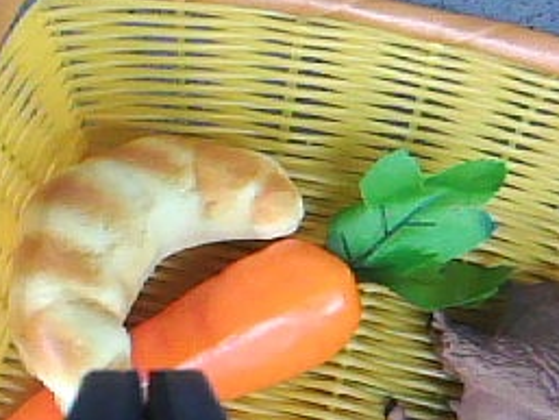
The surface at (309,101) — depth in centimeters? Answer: 37.5 centimetres from the camera.
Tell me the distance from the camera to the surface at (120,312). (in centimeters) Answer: 32.5 centimetres or so.
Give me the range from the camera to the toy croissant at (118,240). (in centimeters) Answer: 32.8 centimetres from the camera.
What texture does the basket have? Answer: The basket has a woven texture made of thin strips.
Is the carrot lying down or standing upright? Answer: The carrot is lying down on its side.
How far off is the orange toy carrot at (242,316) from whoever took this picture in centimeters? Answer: The orange toy carrot at (242,316) sits about 34.3 centimetres away.
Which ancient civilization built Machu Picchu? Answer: Machu Picchu was built by the Inca civilization.
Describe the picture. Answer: A toy croissant and an orange toy carrot with green leaves lie in a yellow woven basket, with a wrinkled brown item at the lower right and dark gripper tips at the bottom edge.
